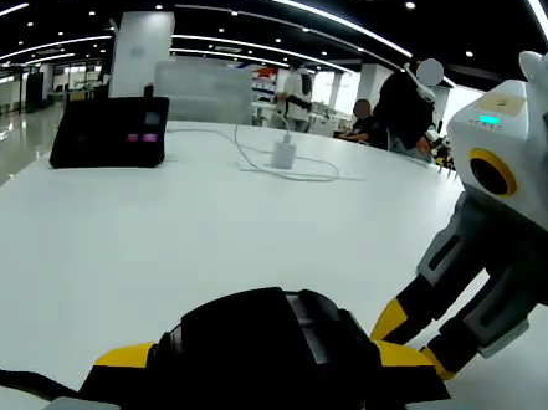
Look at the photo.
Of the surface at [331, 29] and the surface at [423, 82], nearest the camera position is the surface at [423, 82].
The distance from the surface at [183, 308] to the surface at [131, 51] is 17.5 feet.
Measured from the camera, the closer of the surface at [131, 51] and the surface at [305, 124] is the surface at [305, 124].
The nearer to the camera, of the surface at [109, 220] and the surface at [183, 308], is the surface at [183, 308].
